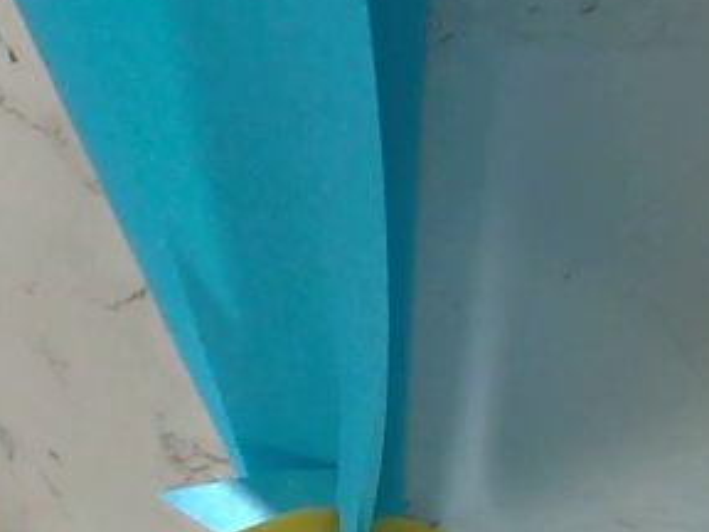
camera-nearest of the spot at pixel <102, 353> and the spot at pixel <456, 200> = spot at pixel <456, 200>
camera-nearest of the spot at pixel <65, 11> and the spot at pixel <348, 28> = spot at pixel <348, 28>
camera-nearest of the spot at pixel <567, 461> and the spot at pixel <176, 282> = spot at pixel <567, 461>
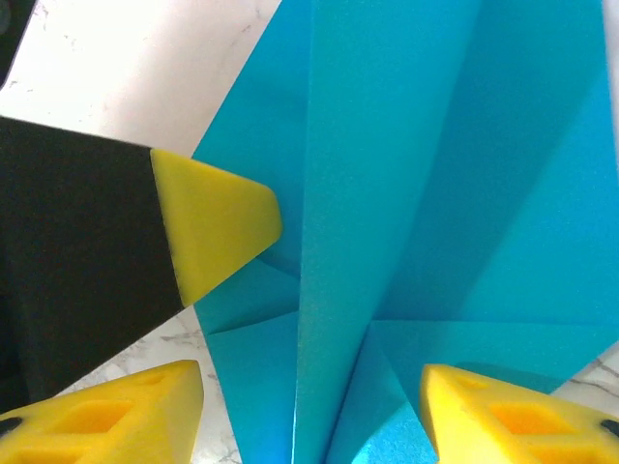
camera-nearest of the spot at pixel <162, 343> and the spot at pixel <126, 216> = spot at pixel <126, 216>
